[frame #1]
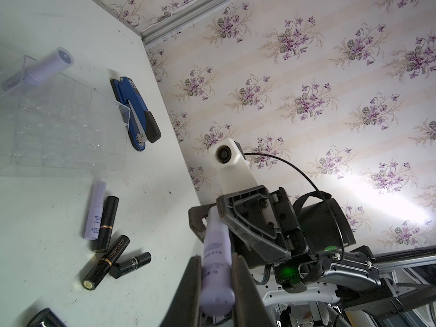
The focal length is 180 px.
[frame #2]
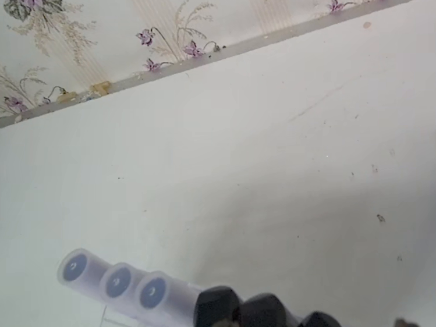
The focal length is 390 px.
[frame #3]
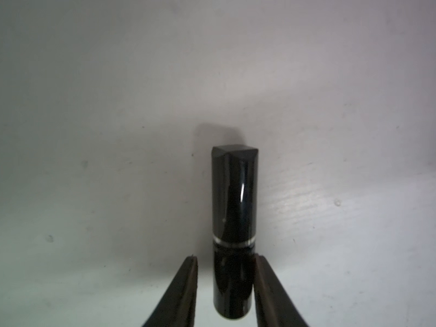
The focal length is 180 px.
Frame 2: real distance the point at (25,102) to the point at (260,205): 382 mm
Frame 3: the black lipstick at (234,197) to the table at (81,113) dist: 78 mm
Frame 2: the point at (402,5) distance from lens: 360 mm
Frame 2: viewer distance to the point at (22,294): 374 mm
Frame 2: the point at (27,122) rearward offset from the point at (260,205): 201 mm
